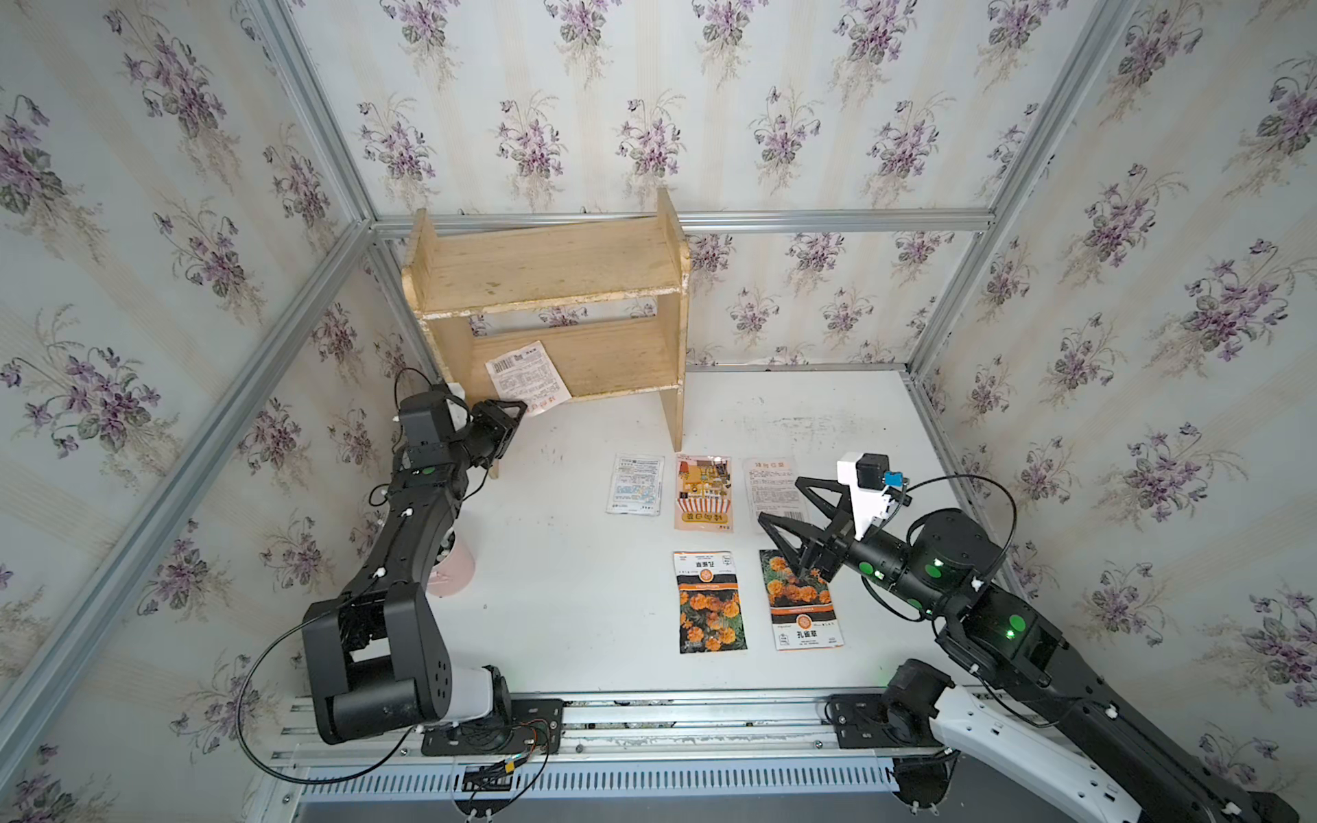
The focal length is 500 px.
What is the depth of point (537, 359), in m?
0.940
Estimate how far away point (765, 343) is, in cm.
123.4
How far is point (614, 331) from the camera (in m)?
0.999
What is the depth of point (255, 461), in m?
0.716
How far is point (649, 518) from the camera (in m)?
0.976
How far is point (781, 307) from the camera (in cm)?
115.5
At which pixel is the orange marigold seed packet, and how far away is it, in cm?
(710, 617), 84.6 cm
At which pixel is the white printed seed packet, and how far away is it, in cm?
(637, 480), 102.2 cm
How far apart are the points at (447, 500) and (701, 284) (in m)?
0.724
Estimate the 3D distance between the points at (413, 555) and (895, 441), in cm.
97.7
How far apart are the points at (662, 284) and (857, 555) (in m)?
0.456
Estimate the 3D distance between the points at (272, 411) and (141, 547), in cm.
27.6
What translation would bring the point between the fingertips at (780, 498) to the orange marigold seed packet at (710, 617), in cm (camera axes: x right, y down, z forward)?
-6.6, 23.7, 21.6
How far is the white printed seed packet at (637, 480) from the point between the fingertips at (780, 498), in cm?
44.0
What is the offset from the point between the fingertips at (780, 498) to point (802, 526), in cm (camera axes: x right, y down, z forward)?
0.6, 1.8, -7.7
